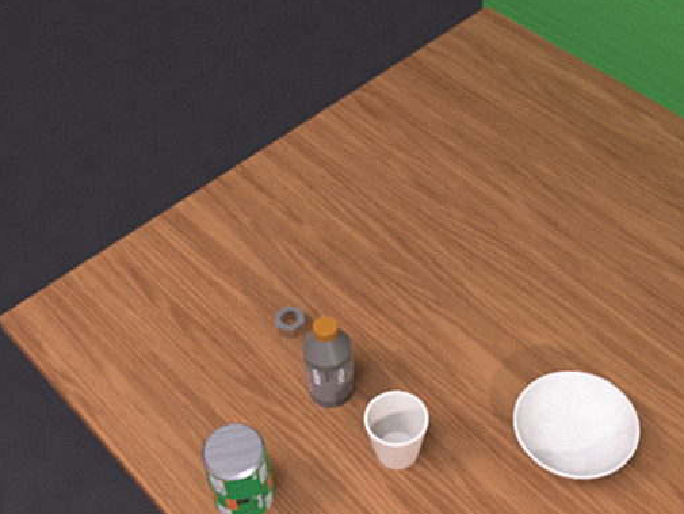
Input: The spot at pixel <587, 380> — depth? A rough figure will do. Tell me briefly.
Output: Somewhere near 4 feet.
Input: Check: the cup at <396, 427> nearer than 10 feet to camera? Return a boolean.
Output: true
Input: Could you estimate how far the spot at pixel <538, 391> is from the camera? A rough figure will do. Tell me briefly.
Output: 4 feet, roughly.
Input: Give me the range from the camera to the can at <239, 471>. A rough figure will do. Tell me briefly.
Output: It's roughly 4 feet from the lens.
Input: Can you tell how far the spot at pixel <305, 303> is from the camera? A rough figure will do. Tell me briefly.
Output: About 5 feet from the camera.
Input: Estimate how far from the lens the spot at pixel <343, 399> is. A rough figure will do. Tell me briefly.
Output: The depth is 4 feet.
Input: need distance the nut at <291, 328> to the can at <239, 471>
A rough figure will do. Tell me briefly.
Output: I get 1 foot.
